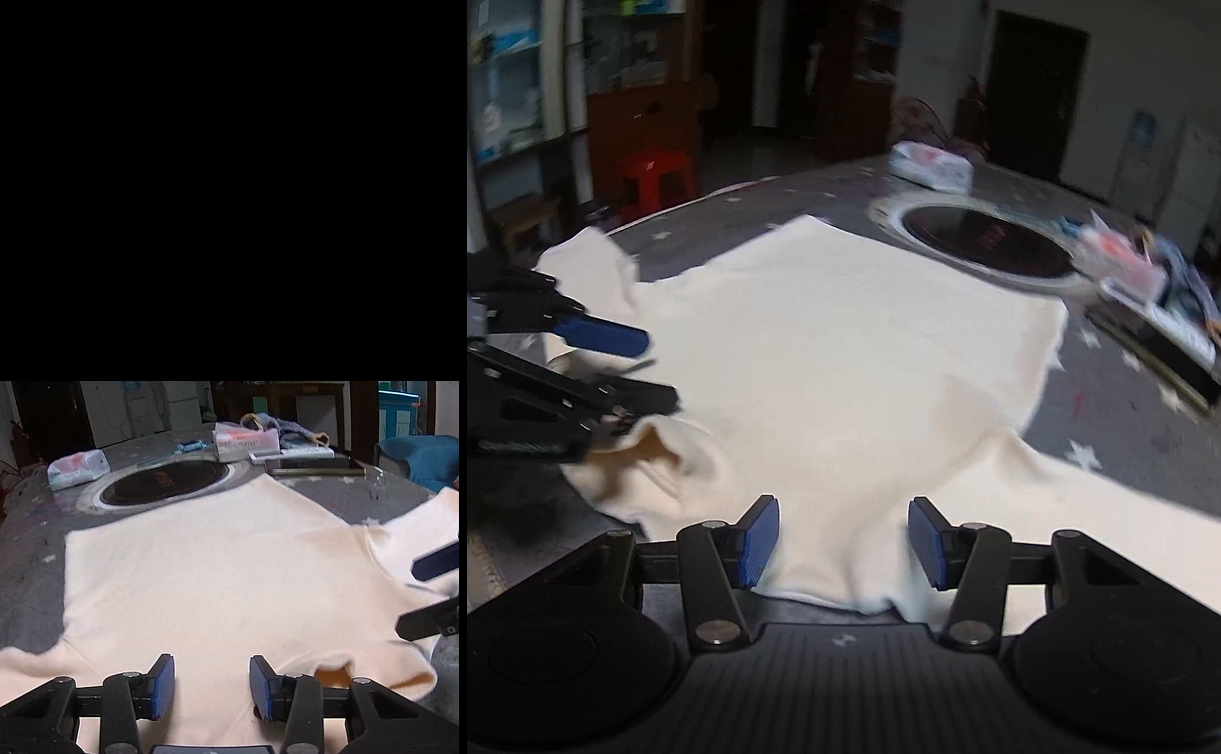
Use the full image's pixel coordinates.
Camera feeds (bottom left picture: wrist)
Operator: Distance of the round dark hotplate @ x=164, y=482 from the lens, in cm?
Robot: 53.3 cm.
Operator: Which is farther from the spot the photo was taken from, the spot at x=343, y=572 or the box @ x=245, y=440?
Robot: The box @ x=245, y=440.
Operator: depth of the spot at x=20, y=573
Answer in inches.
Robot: 12.8 in.
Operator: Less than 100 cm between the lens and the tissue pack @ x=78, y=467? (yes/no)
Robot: Yes.
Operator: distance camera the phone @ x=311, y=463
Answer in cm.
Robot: 49.6 cm.
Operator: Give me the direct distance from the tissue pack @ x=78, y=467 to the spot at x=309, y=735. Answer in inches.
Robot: 26.8 in.
